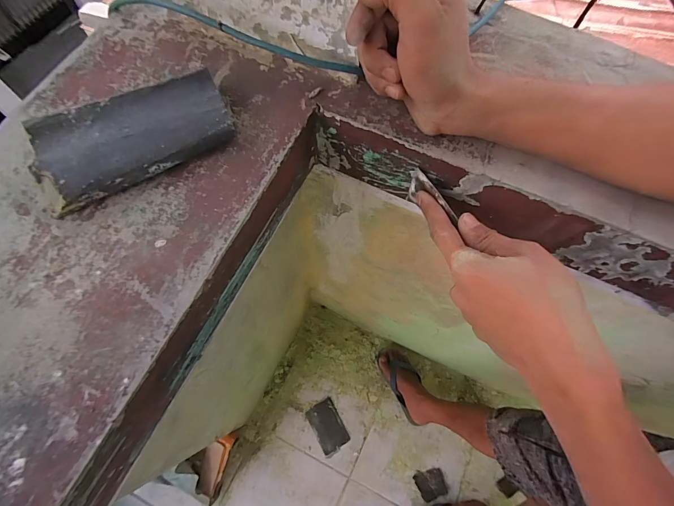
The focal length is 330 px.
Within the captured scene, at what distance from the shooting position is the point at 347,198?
1.559 ft

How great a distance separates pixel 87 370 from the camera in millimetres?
206

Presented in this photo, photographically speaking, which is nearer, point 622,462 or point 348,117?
point 622,462

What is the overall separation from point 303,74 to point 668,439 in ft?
2.079

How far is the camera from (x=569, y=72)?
321mm

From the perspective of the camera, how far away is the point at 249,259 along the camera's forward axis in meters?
0.297

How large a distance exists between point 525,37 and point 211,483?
1091 millimetres

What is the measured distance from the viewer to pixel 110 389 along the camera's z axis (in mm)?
203

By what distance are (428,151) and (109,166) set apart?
0.791 ft

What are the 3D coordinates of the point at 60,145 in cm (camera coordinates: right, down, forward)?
(-19.5, -7.6, 23.4)

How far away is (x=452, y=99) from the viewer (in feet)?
0.774

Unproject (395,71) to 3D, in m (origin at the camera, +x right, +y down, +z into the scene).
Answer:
(0.042, -0.130, 0.239)

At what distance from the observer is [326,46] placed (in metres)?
0.281

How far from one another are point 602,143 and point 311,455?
104.0cm

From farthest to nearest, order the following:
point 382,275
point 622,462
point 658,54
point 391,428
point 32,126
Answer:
point 658,54
point 391,428
point 382,275
point 32,126
point 622,462

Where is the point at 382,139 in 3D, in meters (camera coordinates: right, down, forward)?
(0.040, -0.098, 0.287)

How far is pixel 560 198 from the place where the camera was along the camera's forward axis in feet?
0.876

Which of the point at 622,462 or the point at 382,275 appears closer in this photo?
the point at 622,462

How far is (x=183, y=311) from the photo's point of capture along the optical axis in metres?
0.223

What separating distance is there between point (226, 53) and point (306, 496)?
107.7cm

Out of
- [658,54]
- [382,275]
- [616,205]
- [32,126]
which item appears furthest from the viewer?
[658,54]

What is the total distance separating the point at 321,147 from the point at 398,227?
202mm

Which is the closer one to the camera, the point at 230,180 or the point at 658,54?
the point at 230,180
